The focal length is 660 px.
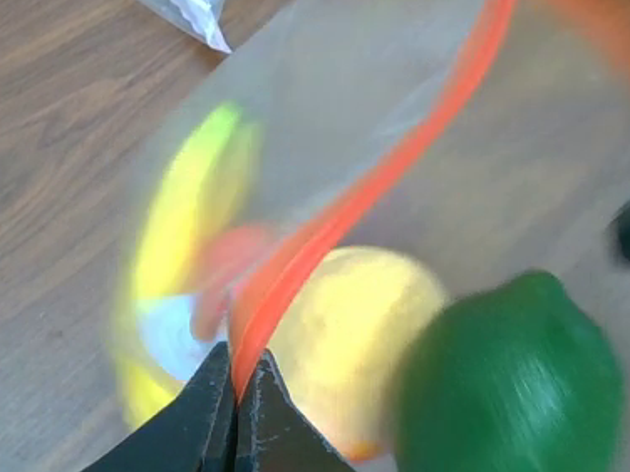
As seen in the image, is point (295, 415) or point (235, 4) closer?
point (295, 415)

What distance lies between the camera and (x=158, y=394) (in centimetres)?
34.3

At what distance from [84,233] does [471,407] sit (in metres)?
0.245

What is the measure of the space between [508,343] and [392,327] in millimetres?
37

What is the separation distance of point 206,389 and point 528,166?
329mm

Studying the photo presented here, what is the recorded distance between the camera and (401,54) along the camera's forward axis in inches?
15.71

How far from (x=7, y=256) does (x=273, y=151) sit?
0.523ft

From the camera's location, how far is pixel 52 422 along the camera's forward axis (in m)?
0.335

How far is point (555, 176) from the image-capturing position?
39.9 centimetres

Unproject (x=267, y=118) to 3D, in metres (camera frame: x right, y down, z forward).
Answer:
(-0.028, -0.069, 0.383)

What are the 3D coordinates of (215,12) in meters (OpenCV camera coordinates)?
(-0.056, -0.125, 0.364)

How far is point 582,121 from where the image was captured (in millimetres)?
409

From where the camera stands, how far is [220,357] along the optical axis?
0.132m

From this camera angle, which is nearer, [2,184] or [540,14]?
[2,184]

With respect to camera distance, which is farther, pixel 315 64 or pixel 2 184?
pixel 315 64

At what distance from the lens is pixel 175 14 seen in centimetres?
36.7

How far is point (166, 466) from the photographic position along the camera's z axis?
0.079m

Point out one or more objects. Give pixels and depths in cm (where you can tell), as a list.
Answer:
- yellow banana [186, 205]
- green fruit [508, 389]: 19.1 cm
- zipper [391, 164]
